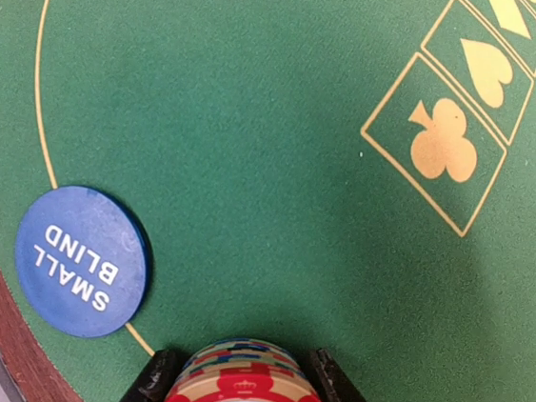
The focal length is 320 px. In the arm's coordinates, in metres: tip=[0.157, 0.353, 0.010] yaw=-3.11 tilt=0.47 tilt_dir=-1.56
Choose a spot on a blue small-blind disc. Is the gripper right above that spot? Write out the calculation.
Blue small-blind disc: pixel (81, 256)
Spot straight below the gripper: (242, 365)
Gap right in the image ≈ -0.050 m
Gap up in the image ≈ 0.037 m
Image right, in the arm's axes = (cos(yaw), sin(yaw)) = (cos(-3.11), sin(-3.11)) = (-1.000, -0.032)
Image up, in the arm's axes = (-sin(yaw), cos(yaw)) = (0.032, -1.000)
Move = gap right × image right + gap up × image up = -0.050 × (-1.000, -0.032) + 0.037 × (0.032, -1.000) = (0.051, -0.035) m
New position = tip + move = (0.157, 0.353) + (0.051, -0.035) = (0.208, 0.318) m
Distance to move = √(0.051² + (-0.035)²) = 0.062 m
Lined up (within 0.02 m)? 0.062 ≥ 0.02, so no
